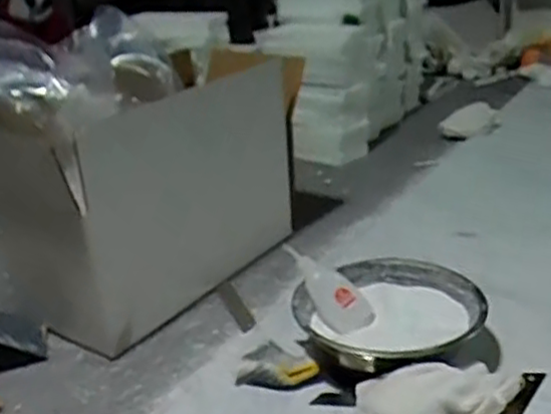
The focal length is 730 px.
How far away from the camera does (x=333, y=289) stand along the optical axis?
68.4cm

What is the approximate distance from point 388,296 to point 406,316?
37 millimetres

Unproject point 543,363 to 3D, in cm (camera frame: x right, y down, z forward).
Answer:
(23.4, 13.6, 64.0)

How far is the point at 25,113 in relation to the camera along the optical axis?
2.391 feet

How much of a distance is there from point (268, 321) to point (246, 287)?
0.330 ft

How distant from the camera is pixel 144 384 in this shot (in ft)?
2.206

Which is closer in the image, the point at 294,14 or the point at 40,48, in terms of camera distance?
the point at 40,48

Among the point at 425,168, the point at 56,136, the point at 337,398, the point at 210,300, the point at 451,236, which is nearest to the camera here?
the point at 337,398

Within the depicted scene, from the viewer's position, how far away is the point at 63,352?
2.430 feet

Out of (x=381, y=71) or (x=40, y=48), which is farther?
(x=381, y=71)

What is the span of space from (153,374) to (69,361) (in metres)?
0.097

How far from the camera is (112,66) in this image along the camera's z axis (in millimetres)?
832

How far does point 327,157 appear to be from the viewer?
51.89 inches

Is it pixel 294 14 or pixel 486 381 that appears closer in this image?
pixel 486 381

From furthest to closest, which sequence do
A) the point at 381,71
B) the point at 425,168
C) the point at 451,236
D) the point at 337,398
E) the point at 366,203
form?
the point at 381,71 → the point at 425,168 → the point at 366,203 → the point at 451,236 → the point at 337,398

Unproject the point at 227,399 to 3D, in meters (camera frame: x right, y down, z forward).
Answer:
(-0.042, 0.166, 0.632)

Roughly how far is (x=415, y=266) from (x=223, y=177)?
29.8 centimetres

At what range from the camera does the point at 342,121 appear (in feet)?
4.163

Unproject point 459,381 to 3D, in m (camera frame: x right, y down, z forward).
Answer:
(0.138, 0.131, 0.553)

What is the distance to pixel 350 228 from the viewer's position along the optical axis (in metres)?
0.979

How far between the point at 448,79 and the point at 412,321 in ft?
4.463

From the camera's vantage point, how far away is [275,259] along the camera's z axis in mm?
902

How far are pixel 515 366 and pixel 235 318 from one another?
11.29 inches
